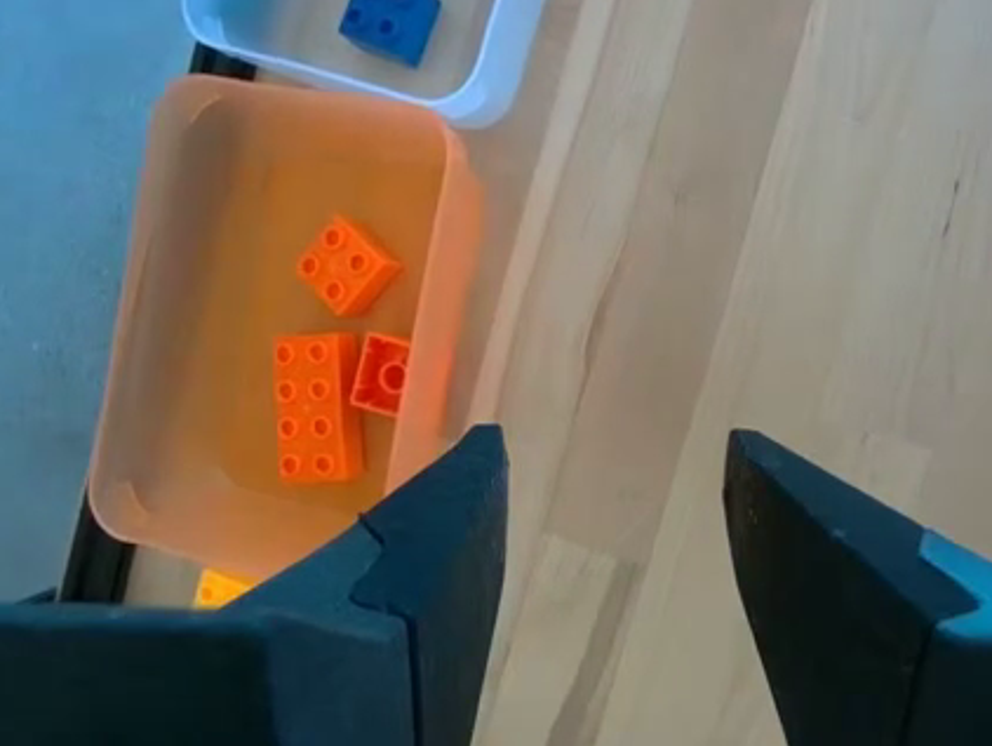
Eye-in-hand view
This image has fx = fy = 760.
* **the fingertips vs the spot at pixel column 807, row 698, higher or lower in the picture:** higher
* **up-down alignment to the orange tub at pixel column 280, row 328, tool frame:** 6 centimeters down
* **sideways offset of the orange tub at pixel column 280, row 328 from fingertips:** 14 centimeters left
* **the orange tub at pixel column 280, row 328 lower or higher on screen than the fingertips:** higher
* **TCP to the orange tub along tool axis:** 24 centimeters
